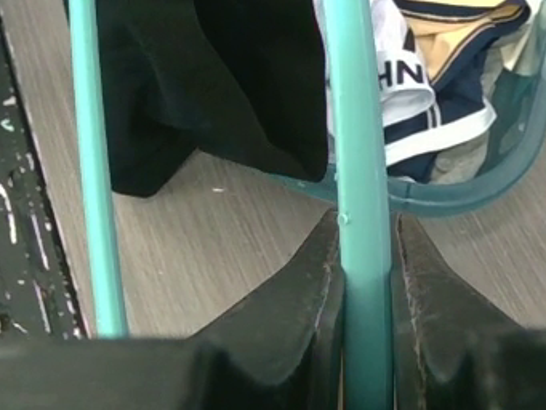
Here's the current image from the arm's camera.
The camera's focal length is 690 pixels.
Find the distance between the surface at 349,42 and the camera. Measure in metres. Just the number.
0.106
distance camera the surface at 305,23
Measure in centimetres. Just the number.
32.7
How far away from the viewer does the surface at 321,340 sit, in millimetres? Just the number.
87
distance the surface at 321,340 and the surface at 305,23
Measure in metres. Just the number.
0.262
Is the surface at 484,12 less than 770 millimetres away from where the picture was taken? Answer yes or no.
Yes
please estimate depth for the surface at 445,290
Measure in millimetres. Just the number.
97
